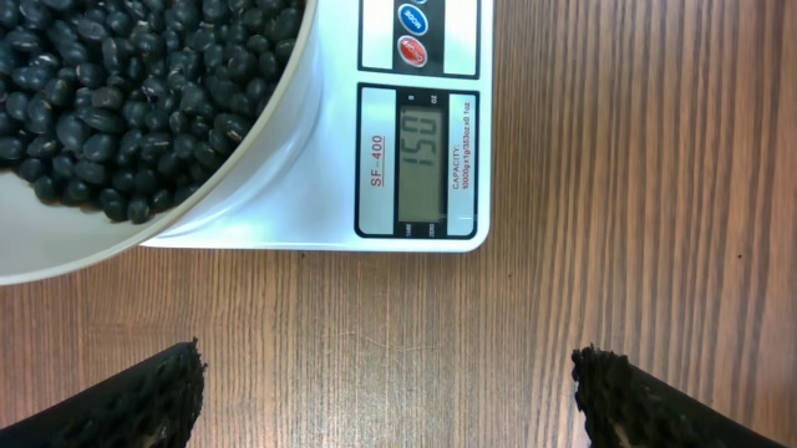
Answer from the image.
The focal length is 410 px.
* **fingertips to the scale seen at 311,230:** 0.093m
